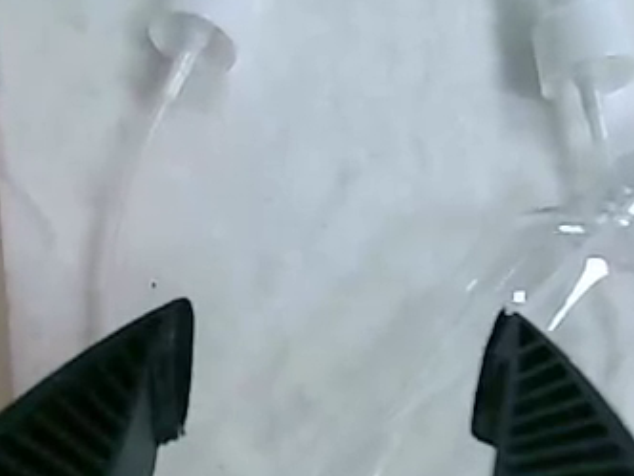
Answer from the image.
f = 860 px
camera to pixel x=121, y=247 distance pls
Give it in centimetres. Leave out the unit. 21.8
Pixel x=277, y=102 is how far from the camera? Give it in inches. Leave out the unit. 9.5
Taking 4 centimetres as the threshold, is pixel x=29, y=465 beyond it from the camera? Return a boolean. true
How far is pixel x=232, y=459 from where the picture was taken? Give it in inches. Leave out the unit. 8.0
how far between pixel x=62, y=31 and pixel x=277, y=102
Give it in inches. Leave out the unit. 2.6
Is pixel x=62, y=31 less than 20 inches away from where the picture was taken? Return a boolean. true
